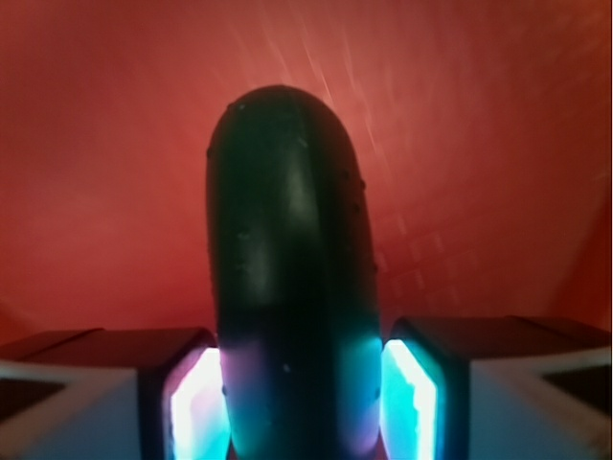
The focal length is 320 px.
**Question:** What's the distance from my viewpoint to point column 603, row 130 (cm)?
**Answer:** Estimated at 9.7 cm.

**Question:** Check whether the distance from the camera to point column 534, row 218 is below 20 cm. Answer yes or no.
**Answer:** Yes

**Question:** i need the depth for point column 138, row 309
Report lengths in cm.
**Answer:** About 11.2 cm from the camera.

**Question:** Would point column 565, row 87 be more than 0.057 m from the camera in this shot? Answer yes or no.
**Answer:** Yes

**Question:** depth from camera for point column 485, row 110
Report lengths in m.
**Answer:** Roughly 0.098 m.

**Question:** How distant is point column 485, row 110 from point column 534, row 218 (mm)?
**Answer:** About 41 mm.

